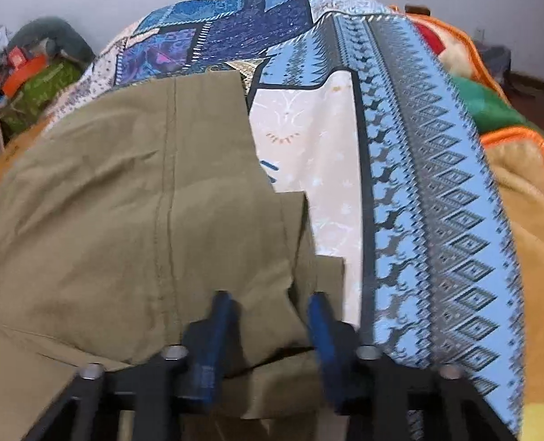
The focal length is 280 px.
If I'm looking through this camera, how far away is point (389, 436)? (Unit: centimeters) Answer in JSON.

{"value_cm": 4.3}

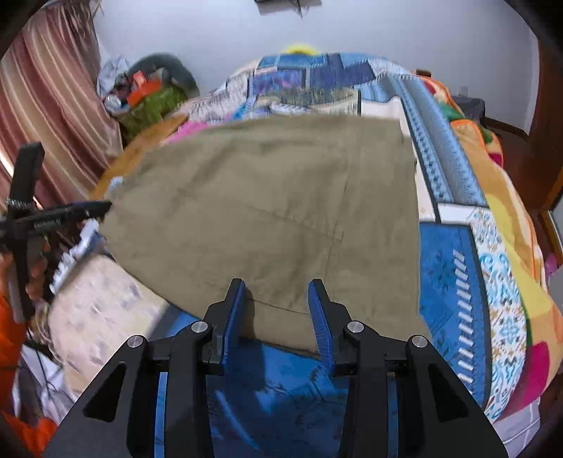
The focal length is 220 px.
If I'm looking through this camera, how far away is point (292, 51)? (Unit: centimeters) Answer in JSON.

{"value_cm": 110.1}

